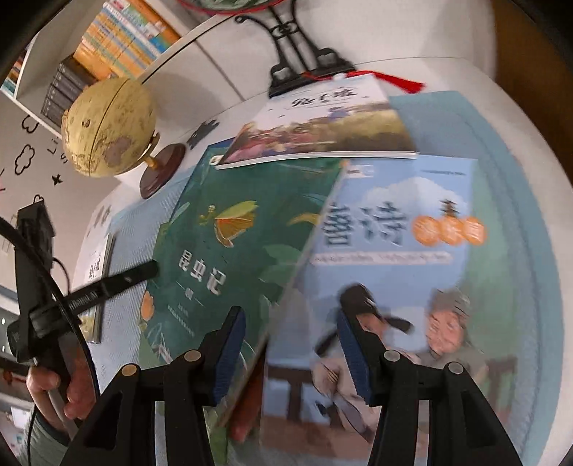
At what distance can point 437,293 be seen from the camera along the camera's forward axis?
109 millimetres

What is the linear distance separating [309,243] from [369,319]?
2.33 inches

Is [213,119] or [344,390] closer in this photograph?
[344,390]

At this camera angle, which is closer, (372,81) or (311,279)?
(311,279)

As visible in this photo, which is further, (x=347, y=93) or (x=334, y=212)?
(x=347, y=93)

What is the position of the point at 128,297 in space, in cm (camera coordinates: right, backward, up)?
(-23.9, -26.7, -8.9)

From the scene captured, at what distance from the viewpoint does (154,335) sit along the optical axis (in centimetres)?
18.2

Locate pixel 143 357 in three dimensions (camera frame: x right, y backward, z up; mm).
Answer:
(-168, -192, -139)

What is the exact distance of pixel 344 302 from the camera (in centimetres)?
12.5

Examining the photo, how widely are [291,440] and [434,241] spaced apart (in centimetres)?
15.9

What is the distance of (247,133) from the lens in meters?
0.236

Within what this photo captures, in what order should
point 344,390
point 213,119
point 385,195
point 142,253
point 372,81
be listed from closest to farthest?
point 344,390, point 385,195, point 372,81, point 142,253, point 213,119

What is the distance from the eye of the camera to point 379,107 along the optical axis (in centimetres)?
20.0

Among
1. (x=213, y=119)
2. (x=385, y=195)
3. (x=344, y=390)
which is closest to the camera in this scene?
(x=344, y=390)

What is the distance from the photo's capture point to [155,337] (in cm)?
18.0

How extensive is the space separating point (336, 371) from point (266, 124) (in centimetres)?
25.5

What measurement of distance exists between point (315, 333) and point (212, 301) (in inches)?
3.15

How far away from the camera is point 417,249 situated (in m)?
0.123

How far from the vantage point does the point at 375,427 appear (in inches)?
3.40

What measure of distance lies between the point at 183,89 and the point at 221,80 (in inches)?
3.18

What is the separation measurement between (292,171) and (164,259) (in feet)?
0.509

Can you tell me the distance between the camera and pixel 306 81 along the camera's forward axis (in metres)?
0.309

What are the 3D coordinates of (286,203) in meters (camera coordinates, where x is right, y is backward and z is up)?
(0.000, -0.158, 0.021)
